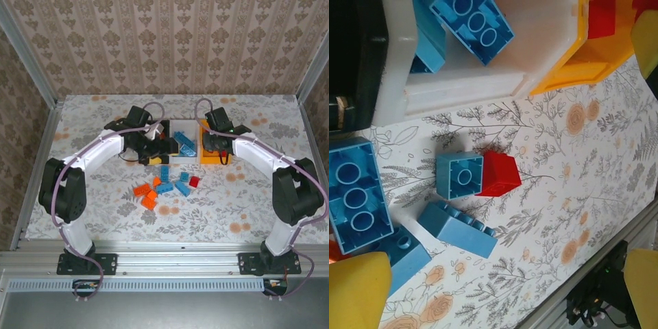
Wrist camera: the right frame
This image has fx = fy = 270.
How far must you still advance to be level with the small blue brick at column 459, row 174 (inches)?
4.4
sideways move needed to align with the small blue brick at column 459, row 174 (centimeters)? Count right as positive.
-3.5
